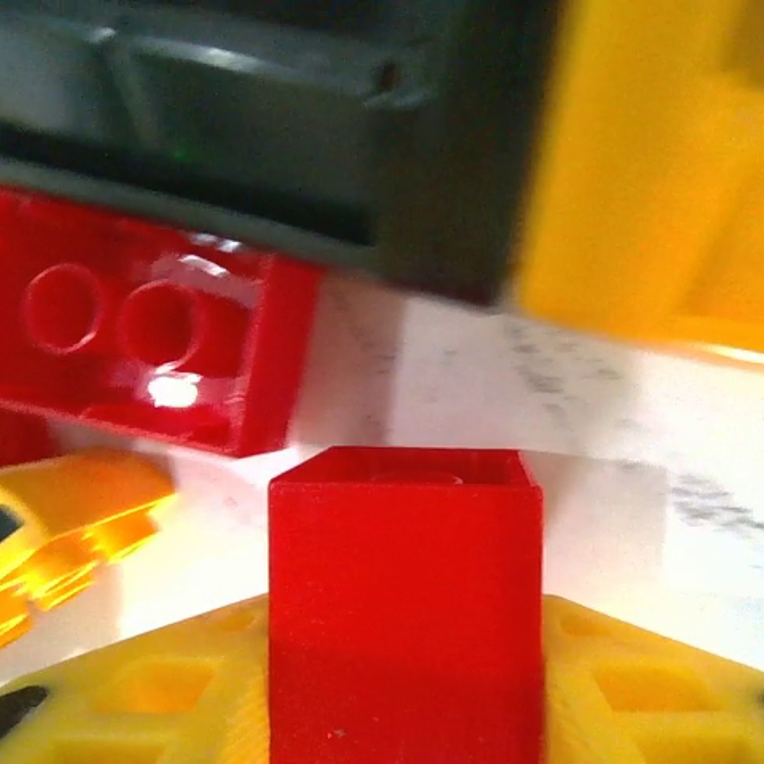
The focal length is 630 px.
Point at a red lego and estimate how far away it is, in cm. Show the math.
Pixel: (406, 549)
Opposite edges: (269, 605), (541, 605)
Apparent span = 541 - 269 = 272 px
True span ≈ 3.1 cm
Distance = focal length * true span / apparent span = 630 * 3.1 / 272 = 7.2 cm
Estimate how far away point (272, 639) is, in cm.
7.3
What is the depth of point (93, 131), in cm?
7.3
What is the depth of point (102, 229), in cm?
10.3
